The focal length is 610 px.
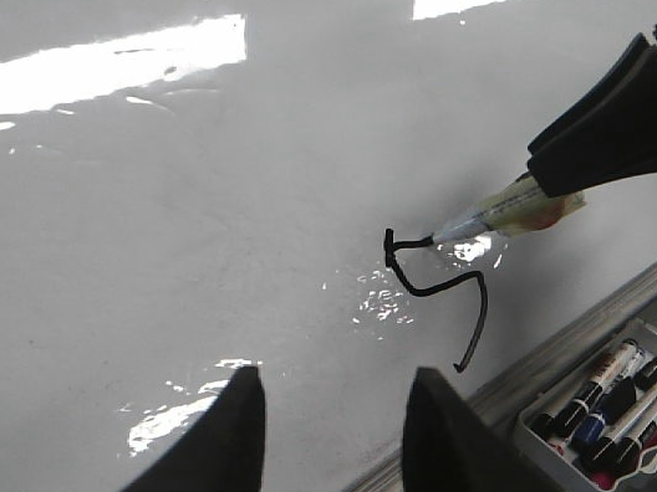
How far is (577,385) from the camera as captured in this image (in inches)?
21.15

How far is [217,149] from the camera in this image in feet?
0.94

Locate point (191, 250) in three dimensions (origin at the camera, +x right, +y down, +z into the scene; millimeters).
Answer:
(-60, 2, 270)

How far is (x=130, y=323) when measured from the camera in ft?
0.82

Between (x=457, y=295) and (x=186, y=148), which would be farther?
(x=457, y=295)

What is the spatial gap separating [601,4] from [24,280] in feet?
1.47

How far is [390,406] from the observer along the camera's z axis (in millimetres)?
300

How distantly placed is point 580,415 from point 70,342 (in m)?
0.42

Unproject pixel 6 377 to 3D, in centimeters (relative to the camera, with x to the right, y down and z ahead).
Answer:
(-11.6, 4.7, 22.7)

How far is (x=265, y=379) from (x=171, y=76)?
0.14m

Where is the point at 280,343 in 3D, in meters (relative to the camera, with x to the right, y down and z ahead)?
(-0.022, 0.044, 0.280)

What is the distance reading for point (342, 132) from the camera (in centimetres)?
32.5

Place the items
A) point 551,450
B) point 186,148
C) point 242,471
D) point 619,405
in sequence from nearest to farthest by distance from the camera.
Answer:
point 242,471
point 186,148
point 551,450
point 619,405

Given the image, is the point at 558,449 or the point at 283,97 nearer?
the point at 283,97

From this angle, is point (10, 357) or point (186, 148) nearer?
point (10, 357)

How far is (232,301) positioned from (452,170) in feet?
0.52

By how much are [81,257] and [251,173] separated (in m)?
0.09

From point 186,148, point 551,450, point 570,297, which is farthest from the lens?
point 551,450

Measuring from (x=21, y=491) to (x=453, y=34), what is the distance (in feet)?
1.08

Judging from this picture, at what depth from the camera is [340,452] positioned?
0.28 metres

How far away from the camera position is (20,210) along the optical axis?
0.791 ft

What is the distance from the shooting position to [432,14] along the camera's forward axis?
37.8cm

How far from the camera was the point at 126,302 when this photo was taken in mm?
252
